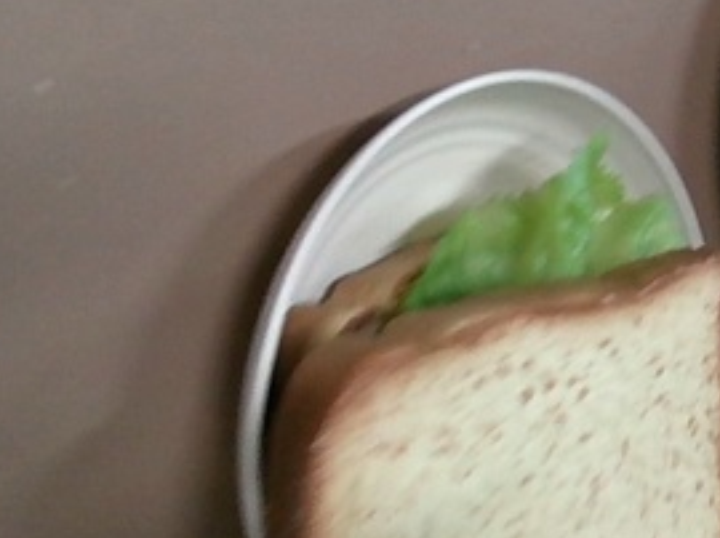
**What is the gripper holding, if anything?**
Can't tell from this view

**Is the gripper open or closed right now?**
I can't tell, because the gripper's fingers aren't clearly visible in this photo.

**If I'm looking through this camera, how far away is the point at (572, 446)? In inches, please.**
~10.7 inches

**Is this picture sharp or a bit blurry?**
A bit blurry

